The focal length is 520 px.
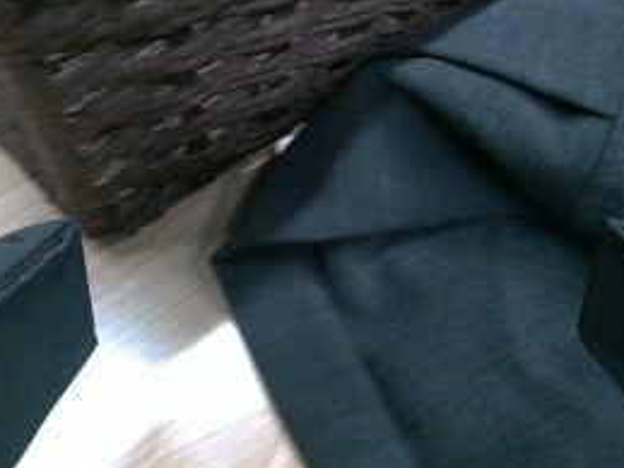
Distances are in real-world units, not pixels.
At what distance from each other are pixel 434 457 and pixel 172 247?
0.09m

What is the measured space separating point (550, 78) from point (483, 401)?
84 mm

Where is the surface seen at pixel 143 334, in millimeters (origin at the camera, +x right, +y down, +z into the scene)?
(-45, 27, 138)

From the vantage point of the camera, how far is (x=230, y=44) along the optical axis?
120 millimetres

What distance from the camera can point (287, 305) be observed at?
5.57 inches

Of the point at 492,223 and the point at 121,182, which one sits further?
the point at 492,223

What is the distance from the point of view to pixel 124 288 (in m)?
0.14

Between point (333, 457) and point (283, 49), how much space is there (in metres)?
0.10

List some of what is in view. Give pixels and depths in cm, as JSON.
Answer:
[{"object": "dark cloth garment", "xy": [514, 355], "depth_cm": 13.7}]

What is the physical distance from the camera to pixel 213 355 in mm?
137

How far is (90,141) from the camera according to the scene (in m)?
0.11

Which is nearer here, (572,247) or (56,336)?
(56,336)

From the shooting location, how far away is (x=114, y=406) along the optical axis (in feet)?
0.42

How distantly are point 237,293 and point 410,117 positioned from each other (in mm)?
68

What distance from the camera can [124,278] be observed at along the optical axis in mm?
144

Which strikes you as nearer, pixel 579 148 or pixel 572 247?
pixel 579 148

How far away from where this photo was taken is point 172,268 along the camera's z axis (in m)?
0.15

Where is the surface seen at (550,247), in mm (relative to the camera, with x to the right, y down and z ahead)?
(68, 4, 150)
